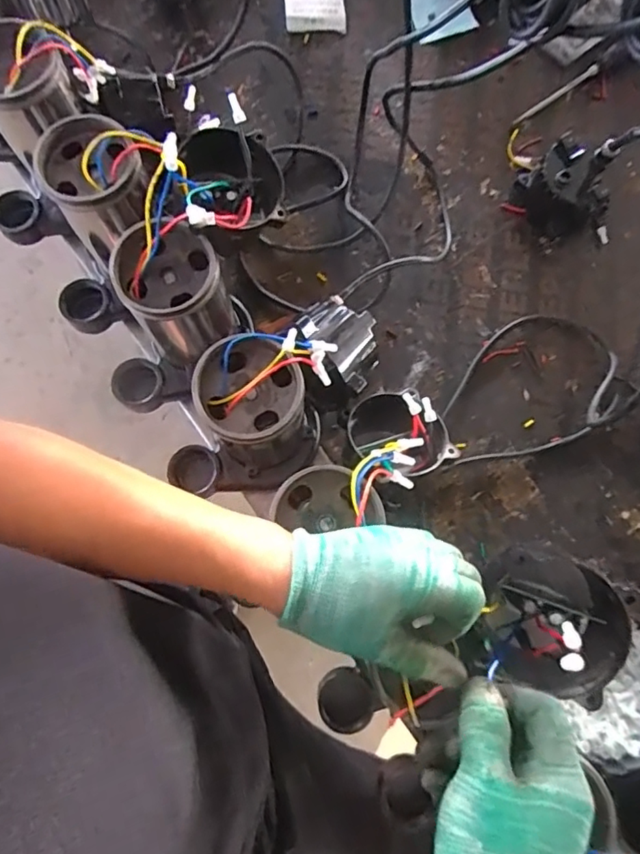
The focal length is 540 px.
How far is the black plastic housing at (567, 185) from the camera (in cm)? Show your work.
Endpoints: (561, 137), (561, 241)
Actual size ≈ 12.3 cm
Size in the image = 241 − 137 = 104 px
Depth = focal length × actual size ÷ size in the image = 540 × 12.3 ÷ 104 = 63.9 cm
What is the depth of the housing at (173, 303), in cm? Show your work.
Endpoints: (131, 227), (218, 341)
Actual size ≈ 13.9 cm
Size in the image = √((218 − 131)² + (341 − 227)²) = 143 px
Depth = focal length × actual size ÷ size in the image = 540 × 13.9 ÷ 143 = 52.5 cm
